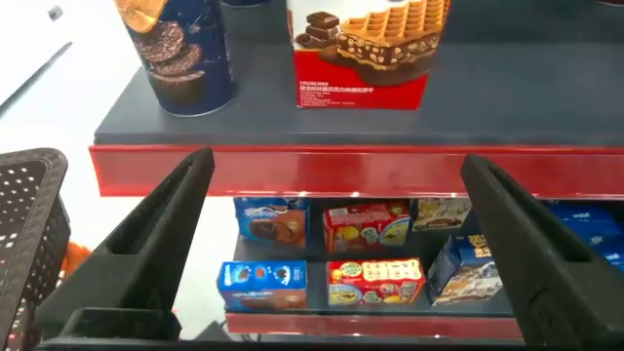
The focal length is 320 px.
Is the spot at pixel [99, 325] more remote from the camera than the spot at pixel [200, 107]?

no

The shelf at [390, 171] — depth in centimetres? Digits only.

24.1

What is the distance between the camera and the spot at pixel [406, 81] in centimetres? Digits only.

23.8

Please give distance of the shelf at [390, 171] from the spot at pixel [99, 325]. I need it in centimetres. Digits only.

20.9

What's the distance to the spot at pixel [188, 63] from the camera position in centimetres? Digits only.

22.7

If I'm looking through this camera, how far away is the spot at pixel [390, 163] in centimetres? Digits only.

23.9

